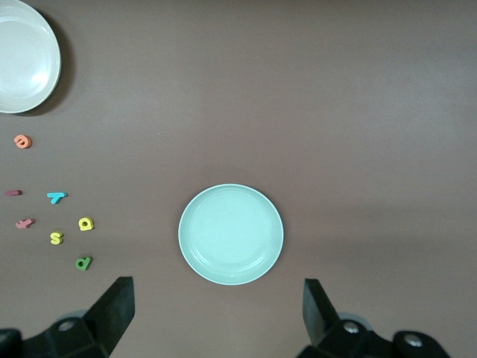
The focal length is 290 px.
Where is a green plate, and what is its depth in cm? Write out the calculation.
Position in the image: (231, 234)
Endpoints: (178, 234), (283, 234)
Size in the image = 283 - 178 = 105 px
True size ~ 20.0 cm
Depth = focal length * true size / size in the image = 290 * 20.0 / 105 = 55.2 cm
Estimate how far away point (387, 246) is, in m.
0.560
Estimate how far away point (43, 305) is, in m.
0.604
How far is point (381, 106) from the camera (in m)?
0.528
